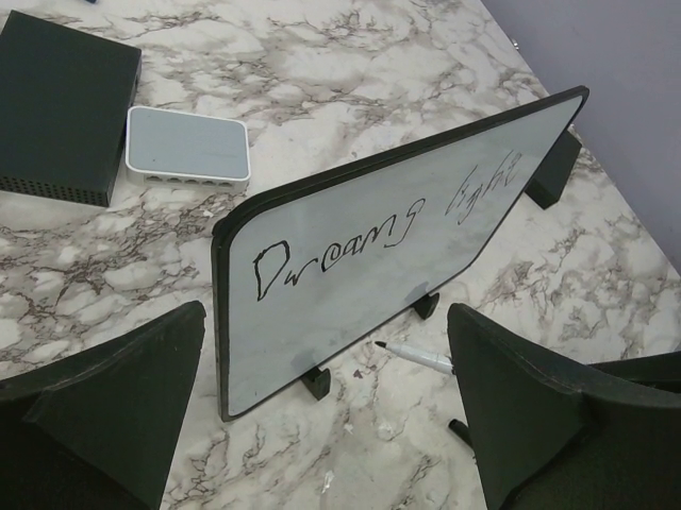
How much greater is the camera distance to the spot at (641, 169) than to the spot at (300, 401)?
(A) 22.0 inches (B) 8.3 inches (C) 13.5 inches
C

Tell me the distance between the camera and the spot at (166, 103).
(A) 15.7 inches (B) 7.2 inches
A

In this picture, how far from the camera is the spot at (588, 339)?
(A) 5.5 inches (B) 10.6 inches (C) 20.2 inches
C

Straight-line distance, the spot at (110, 318) to the spot at (300, 401)?
(A) 11.2 inches (B) 6.3 inches
B

